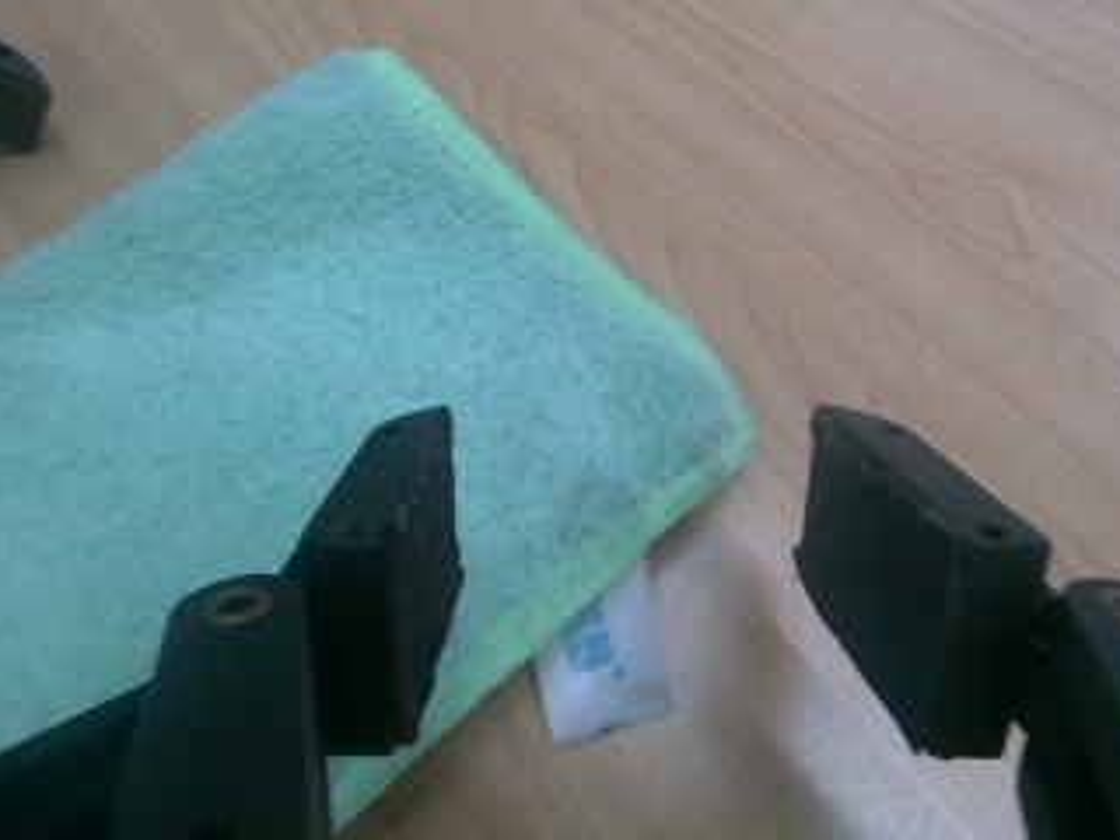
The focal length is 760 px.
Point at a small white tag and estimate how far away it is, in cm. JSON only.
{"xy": [600, 666], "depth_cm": 12.1}
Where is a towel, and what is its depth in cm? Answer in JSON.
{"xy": [327, 281], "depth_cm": 14.7}
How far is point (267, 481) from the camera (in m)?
0.133
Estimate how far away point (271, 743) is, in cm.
5.2
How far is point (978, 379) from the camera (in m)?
0.147
